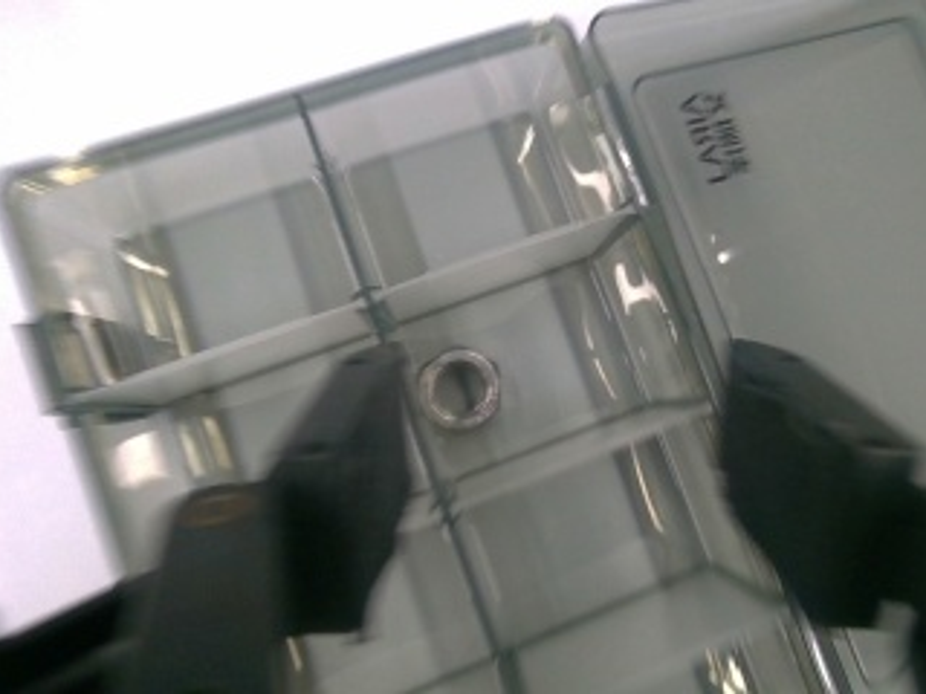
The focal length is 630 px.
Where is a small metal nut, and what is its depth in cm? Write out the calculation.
Position in the image: (464, 365)
Endpoints: (458, 351), (458, 429)
Apparent size = 429 - 351 = 78 px
Real size ~ 2.1 cm
Depth = focal length * real size / apparent size = 630 * 2.1 / 78 = 17.0 cm
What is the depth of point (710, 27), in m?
0.174
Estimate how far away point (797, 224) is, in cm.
18.3
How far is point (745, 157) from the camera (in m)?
0.179
